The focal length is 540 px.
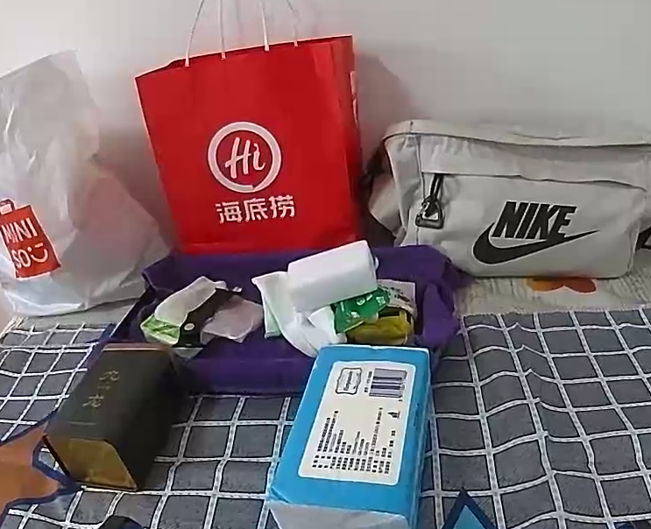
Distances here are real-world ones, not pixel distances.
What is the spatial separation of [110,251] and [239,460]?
1.113ft

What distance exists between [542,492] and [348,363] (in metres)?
0.177

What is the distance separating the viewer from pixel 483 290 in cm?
59.4

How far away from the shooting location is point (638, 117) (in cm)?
64.0

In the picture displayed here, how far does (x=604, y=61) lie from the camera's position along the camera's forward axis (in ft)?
2.017

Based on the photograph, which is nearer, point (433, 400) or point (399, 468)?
point (399, 468)

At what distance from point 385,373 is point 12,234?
0.493 m

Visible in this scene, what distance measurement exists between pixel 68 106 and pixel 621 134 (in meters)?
0.626

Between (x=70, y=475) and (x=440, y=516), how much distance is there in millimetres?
315

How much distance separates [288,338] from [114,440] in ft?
0.690

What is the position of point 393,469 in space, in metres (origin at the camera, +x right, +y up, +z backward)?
(0.042, -0.127, -0.318)

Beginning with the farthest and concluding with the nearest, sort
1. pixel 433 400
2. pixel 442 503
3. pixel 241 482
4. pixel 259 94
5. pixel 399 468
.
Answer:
1. pixel 259 94
2. pixel 433 400
3. pixel 241 482
4. pixel 442 503
5. pixel 399 468

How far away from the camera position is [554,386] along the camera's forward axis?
0.439 metres

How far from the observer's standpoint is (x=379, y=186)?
0.654 meters

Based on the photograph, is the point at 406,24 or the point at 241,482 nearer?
the point at 241,482

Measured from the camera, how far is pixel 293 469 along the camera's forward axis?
329mm

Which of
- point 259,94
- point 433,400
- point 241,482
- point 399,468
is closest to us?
point 399,468

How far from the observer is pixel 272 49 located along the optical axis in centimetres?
55.0

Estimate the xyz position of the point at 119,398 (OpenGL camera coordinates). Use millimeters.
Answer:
(-170, -102, -408)

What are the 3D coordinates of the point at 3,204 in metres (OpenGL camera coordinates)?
(-0.388, 0.089, -0.569)

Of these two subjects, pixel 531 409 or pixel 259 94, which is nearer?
pixel 531 409

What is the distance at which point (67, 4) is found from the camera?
0.646 metres

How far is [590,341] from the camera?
19.32 inches
